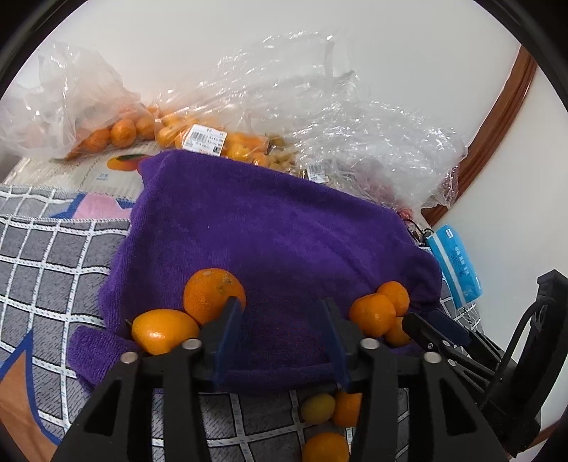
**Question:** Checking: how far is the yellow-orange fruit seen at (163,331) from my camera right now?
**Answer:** 100 mm

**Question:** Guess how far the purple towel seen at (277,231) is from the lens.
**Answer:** 226 mm

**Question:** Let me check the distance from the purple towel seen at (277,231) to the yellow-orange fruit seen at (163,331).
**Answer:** 152 mm

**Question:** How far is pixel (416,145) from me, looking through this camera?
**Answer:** 219 mm

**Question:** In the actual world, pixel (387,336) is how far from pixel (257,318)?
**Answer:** 128 mm

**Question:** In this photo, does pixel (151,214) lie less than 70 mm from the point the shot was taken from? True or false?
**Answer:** false

